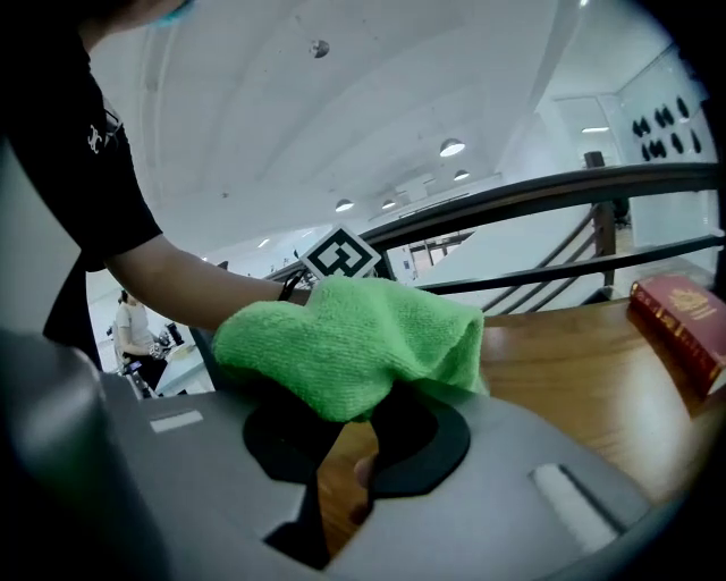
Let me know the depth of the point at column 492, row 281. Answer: 397 millimeters.
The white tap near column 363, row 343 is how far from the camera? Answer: White tap not found.
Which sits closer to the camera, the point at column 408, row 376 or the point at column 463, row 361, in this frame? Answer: The point at column 408, row 376.
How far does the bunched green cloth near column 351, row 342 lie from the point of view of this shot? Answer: 68 millimeters.
